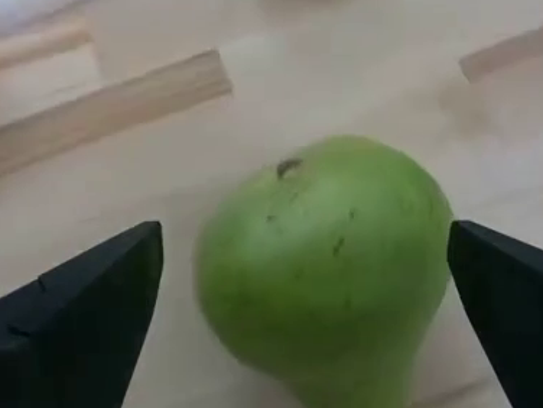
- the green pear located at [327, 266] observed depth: 12cm.
